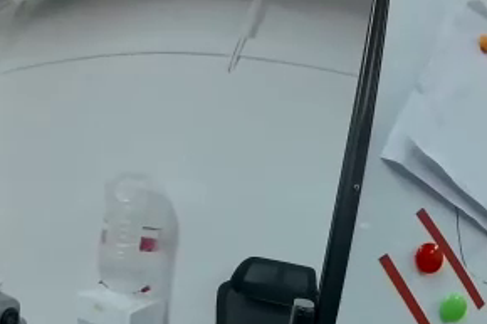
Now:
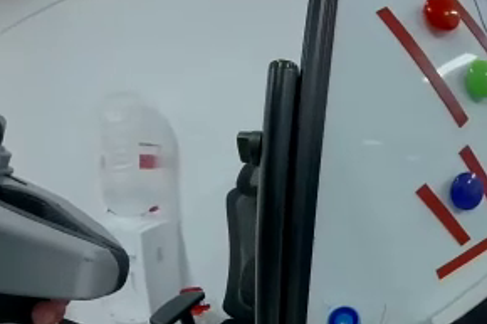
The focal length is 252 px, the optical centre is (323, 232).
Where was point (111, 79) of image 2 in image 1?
[125, 152]
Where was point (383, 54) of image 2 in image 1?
[380, 295]
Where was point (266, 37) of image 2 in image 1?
[274, 144]
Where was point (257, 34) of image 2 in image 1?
[266, 139]
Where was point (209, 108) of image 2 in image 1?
[213, 201]
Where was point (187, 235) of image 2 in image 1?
[173, 319]
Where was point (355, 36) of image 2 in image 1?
[360, 281]
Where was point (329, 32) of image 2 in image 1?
[342, 278]
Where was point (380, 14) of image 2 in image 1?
[382, 260]
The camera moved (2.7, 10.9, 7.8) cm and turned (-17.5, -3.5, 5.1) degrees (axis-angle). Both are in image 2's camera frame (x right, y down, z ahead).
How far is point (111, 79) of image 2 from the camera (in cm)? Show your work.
Same point in image 1: (125, 152)
Lens distortion: too large to triangulate
Depth by eye ≈ 94.9 cm
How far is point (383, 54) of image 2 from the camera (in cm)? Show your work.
Same point in image 1: (380, 295)
Lens distortion: too large to triangulate
Depth by eye ≈ 15.7 cm
